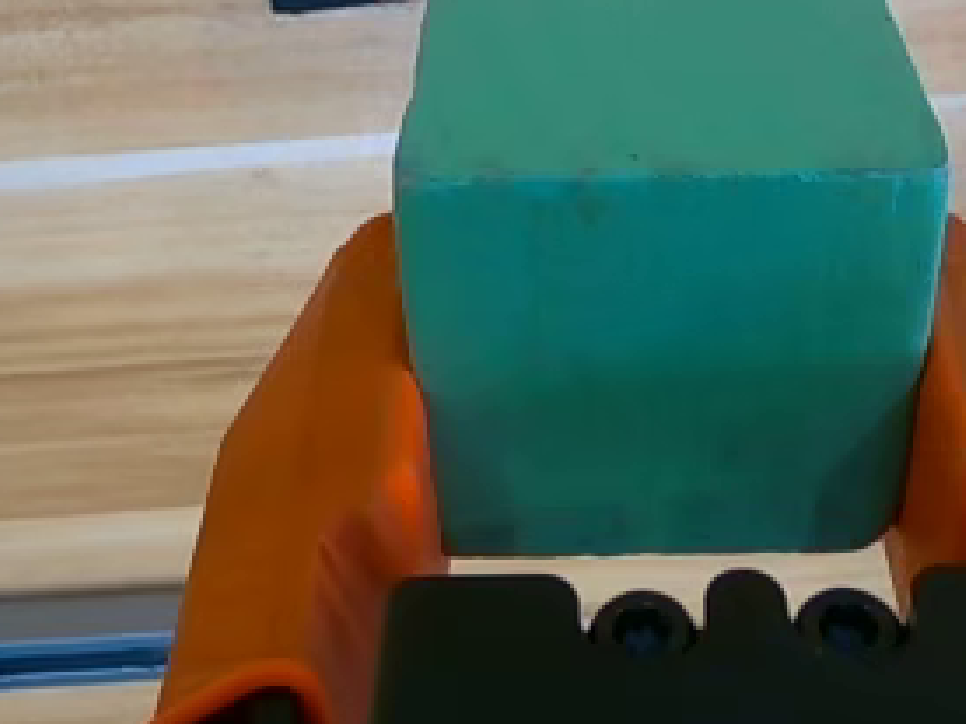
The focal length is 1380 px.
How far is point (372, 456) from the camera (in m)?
0.101
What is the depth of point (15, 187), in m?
0.271
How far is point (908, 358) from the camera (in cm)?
10.7
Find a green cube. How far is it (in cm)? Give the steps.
Location: (666, 176)
Endpoints: (401, 251), (940, 242)
Apparent size = √((940 - 401)² + (251 - 242)²) = 539 px
True size ≈ 4.0 cm
Depth = focal length × true size / apparent size = 1380 × 4.0 / 539 = 10.2 cm
